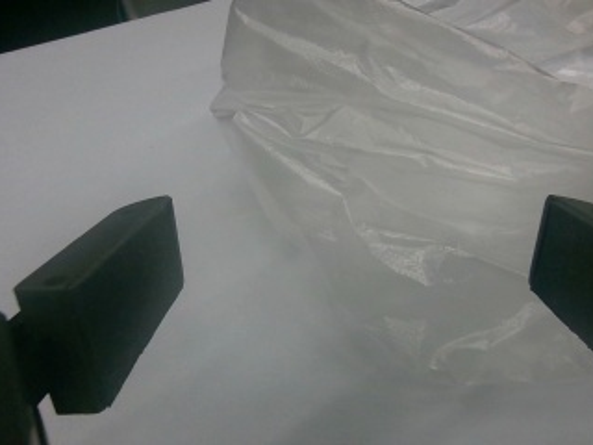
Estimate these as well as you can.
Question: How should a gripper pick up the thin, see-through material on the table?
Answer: Pinch a raised fold gently

Question: I'd like the distance from the camera to the crumpled plastic bag at (453, 186). Report lengths in m. Round it.
Answer: 0.14

Question: Give me the depth of the surface at (245, 60). Report lengths in m. Round it.
Answer: 0.16

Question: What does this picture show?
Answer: A crumpled, translucent plastic bag or sheet lies on a white surface, with two dark gripper fingers at the left and right of the view.

